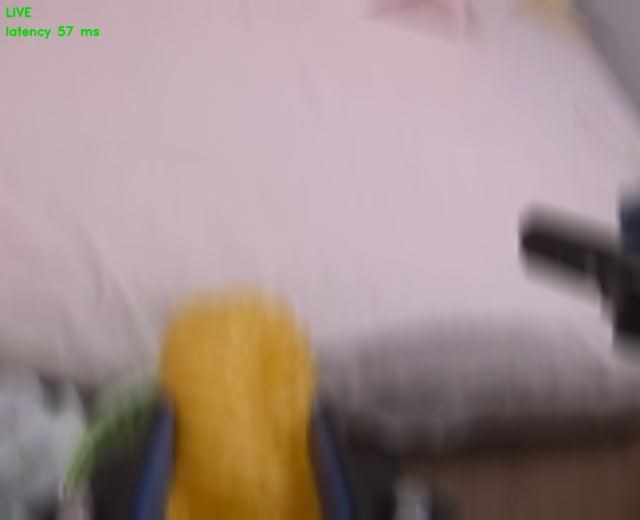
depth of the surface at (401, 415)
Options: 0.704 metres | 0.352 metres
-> 0.704 metres
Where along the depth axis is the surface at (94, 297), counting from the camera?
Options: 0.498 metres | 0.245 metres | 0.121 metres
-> 0.498 metres
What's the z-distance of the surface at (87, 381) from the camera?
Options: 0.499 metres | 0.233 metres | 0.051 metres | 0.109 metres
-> 0.499 metres
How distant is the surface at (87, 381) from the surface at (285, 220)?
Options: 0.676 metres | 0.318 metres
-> 0.318 metres
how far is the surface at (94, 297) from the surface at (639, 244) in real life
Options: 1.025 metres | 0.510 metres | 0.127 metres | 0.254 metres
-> 0.510 metres
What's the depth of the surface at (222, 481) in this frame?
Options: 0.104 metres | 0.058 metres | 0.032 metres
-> 0.104 metres
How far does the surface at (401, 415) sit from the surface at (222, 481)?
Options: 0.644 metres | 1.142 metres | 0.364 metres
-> 0.644 metres
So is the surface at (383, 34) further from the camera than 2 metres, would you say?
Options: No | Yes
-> No
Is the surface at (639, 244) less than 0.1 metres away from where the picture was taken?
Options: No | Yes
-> No
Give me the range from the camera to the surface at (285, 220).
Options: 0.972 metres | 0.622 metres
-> 0.622 metres
